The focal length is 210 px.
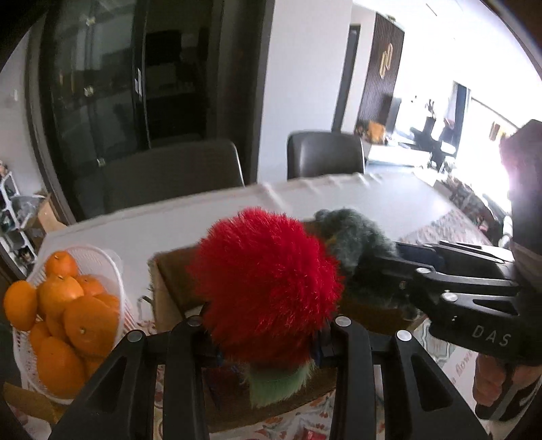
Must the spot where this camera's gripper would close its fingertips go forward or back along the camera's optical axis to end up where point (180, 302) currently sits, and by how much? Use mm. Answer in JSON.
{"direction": "forward", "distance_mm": 82}

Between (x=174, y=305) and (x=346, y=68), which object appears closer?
(x=174, y=305)

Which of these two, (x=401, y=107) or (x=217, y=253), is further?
(x=401, y=107)

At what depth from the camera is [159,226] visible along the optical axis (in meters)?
0.397

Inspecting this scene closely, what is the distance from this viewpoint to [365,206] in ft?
1.721

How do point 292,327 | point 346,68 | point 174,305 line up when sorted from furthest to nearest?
1. point 346,68
2. point 174,305
3. point 292,327

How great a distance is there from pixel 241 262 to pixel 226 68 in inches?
58.84

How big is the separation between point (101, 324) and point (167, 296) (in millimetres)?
87

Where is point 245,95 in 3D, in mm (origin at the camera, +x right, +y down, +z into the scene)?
(-163, -940, 1225)

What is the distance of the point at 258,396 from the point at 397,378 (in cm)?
6.1

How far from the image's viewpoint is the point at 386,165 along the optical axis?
8.400 ft

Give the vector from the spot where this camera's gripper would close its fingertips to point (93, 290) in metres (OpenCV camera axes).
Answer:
(-0.249, 0.052, 0.079)

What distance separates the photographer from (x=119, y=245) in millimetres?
345

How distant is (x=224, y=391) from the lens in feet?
0.614

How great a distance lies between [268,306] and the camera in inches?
2.62

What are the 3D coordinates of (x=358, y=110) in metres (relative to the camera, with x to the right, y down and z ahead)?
(1.208, -1.613, 2.272)

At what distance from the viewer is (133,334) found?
0.064 meters

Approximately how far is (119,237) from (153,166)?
0.185 meters

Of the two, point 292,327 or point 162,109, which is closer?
point 292,327

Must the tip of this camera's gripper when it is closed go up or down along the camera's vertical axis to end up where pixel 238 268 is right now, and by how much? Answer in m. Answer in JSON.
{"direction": "up", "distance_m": 0.022}

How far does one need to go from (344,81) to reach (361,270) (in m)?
3.196

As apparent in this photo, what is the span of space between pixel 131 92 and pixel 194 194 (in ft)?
3.226

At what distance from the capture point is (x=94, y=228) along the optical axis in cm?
36.5

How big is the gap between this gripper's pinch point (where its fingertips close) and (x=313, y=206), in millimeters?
394

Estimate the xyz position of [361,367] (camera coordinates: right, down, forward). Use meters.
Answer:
(0.030, 0.044, 0.051)

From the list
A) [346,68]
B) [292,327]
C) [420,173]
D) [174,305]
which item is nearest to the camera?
[292,327]

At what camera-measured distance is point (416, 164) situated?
285.9 centimetres
